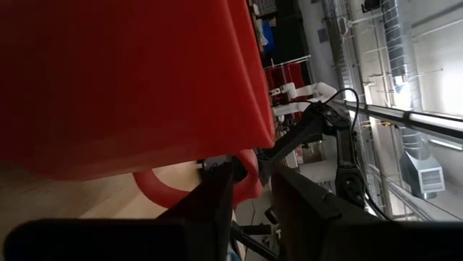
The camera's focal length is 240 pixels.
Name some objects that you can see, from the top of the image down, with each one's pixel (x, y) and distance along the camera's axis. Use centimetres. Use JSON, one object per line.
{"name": "metal air duct", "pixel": [396, 13], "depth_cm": 288.9}
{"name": "white pipe", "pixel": [325, 91], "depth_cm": 208.3}

